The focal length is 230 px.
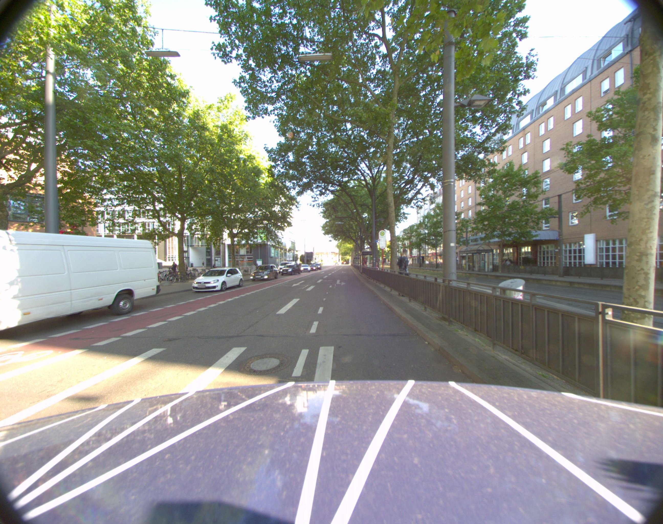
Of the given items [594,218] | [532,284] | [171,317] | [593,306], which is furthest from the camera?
[594,218]

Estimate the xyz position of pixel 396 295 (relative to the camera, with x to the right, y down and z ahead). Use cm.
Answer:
(273, 134, 996)

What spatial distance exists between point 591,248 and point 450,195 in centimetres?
3532

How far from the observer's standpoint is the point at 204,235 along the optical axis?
32.6 m

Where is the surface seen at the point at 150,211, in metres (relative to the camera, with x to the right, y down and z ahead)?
(-16.96, -4.92, 21.69)

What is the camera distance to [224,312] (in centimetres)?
838

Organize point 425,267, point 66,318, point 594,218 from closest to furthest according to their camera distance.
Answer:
point 66,318, point 594,218, point 425,267

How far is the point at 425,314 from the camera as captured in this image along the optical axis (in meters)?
6.22

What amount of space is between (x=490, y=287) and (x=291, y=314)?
13.1m

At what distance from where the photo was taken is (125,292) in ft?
25.6

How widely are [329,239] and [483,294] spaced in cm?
4205

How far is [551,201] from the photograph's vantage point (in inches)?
1277

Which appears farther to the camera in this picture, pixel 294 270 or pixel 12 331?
pixel 294 270

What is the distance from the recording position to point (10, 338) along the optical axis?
233 inches

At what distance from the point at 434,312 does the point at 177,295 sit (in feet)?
47.3

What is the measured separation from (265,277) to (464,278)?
19108 millimetres

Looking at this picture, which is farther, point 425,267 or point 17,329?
point 425,267

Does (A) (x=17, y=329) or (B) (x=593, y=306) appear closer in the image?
(A) (x=17, y=329)

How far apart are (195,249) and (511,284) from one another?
7342 cm

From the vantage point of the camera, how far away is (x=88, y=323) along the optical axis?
7247 millimetres

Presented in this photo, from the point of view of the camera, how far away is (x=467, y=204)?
2140 inches

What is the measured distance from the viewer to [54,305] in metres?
5.86

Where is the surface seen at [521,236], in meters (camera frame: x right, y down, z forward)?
(19.60, -2.96, 24.11)
